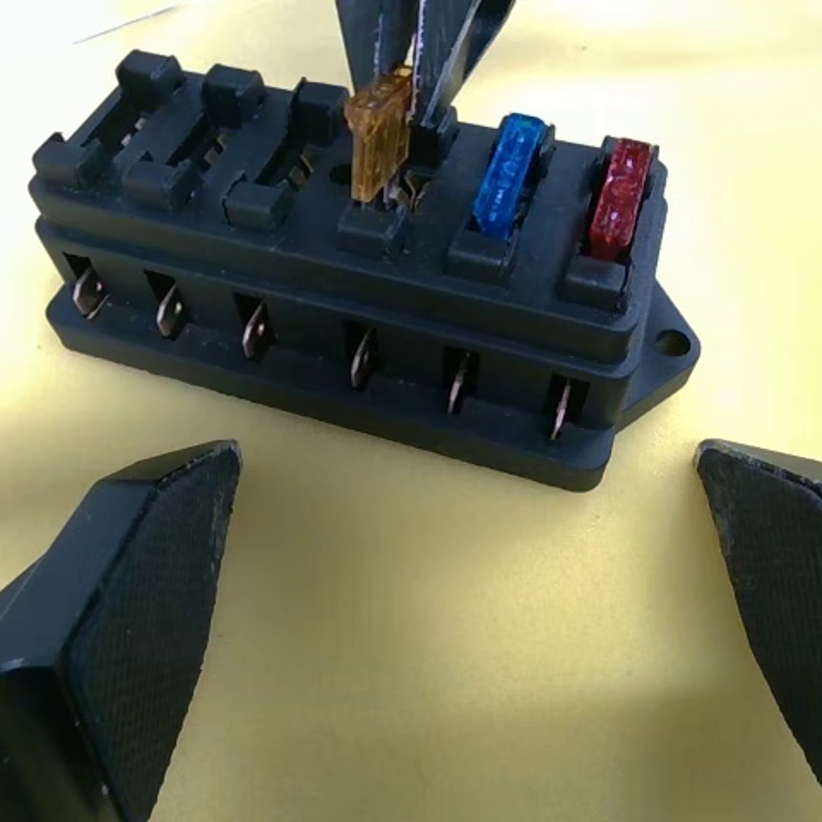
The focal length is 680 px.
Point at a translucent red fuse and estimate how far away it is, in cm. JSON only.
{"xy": [632, 158], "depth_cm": 9.1}
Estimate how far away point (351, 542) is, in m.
0.101
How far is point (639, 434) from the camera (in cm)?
11.0
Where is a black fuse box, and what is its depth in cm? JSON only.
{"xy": [221, 264], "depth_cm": 9.9}
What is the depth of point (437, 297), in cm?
8.9
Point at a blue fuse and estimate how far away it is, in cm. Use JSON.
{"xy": [521, 136], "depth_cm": 9.2}
